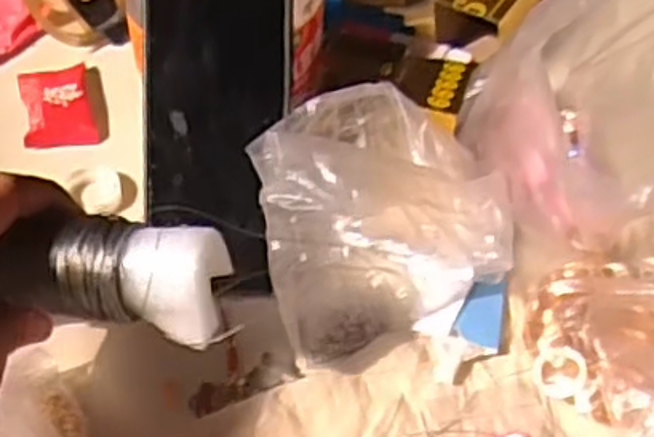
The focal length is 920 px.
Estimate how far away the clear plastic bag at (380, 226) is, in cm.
42.3
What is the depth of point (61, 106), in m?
0.554
